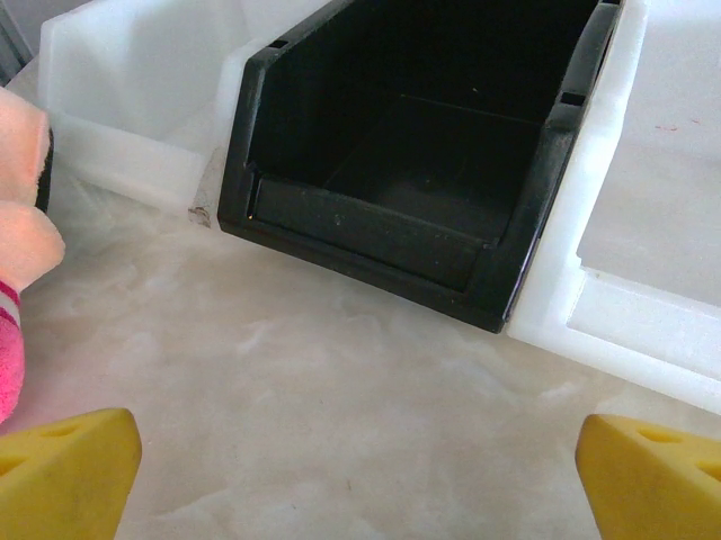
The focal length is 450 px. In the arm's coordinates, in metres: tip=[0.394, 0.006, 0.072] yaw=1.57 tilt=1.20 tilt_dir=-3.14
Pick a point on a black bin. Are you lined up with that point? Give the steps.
Black bin: at (407, 128)
Spot straight below the gripper: (361, 512)
Gap right in the picture ≈ 0.029 m
Gap up in the picture ≈ 0.206 m
Picture right, in the arm's axes = (cos(yaw), sin(yaw)) = (cos(1.57), sin(1.57)) = (0.001, 1.000)
Picture up, in the arm's axes = (-sin(yaw), cos(yaw)) = (-1.000, 0.001)
Move = gap right · picture right + gap up · picture up = 0.029 · (0.001, 1.000) + 0.206 · (-1.000, 0.001) = (-0.206, 0.029) m
Goal = tip + move = (0.394, 0.006) + (-0.206, 0.029) = (0.188, 0.035) m
Distance to move = √((-0.206)² + 0.029²) = 0.208 m
Lined up (within 0.02 m)? 0.208 ≥ 0.02, so no
